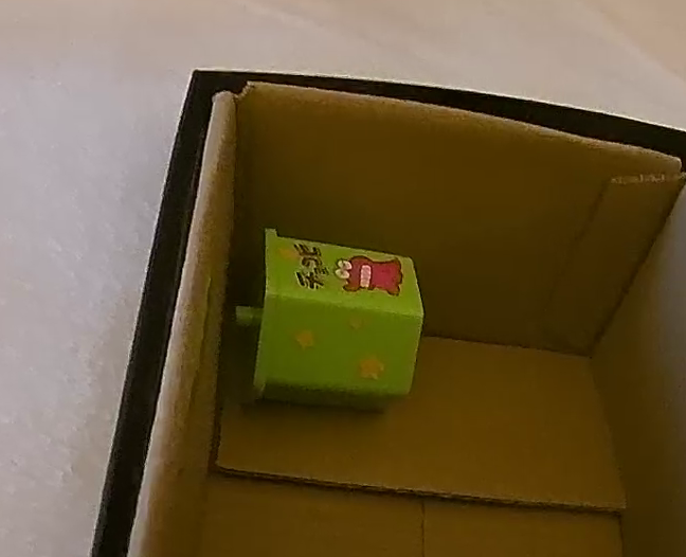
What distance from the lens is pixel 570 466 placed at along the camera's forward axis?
245 millimetres

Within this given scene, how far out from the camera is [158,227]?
0.289m

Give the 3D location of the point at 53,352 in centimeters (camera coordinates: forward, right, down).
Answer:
(26.7, -10.3, 2.5)

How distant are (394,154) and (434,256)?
0.125 feet

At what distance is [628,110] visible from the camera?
0.429 metres

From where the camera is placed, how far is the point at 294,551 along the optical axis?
21.4cm

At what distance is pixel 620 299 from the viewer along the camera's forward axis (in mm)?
260

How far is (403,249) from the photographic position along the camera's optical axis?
0.249m

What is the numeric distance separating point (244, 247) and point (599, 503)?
139 mm

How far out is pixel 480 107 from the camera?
0.371m

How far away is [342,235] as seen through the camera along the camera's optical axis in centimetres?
24.6

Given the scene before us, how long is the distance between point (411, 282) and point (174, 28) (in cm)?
26.6

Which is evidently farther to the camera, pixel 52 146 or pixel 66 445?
pixel 52 146

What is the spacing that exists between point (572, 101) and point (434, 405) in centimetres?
24.5

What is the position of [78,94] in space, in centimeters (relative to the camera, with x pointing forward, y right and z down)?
(37.5, -12.8, -9.6)

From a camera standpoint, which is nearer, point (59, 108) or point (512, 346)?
point (512, 346)

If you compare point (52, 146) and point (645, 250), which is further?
point (52, 146)

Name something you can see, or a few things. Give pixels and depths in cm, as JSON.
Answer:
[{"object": "brown cardboard box", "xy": [413, 553], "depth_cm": 22.0}]
